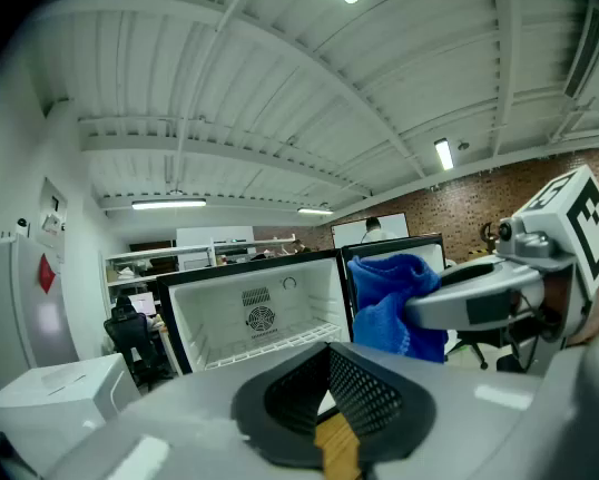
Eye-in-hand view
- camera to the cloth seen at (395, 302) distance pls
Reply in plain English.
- 0.11 meters or so.
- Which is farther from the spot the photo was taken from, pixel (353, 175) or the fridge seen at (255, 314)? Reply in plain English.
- Pixel (353, 175) is more distant.
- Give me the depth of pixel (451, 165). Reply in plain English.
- 2.21 meters.
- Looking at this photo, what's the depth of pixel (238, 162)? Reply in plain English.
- 2.31 meters or so.
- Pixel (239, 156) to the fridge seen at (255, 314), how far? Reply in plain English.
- Approximately 2.33 meters.
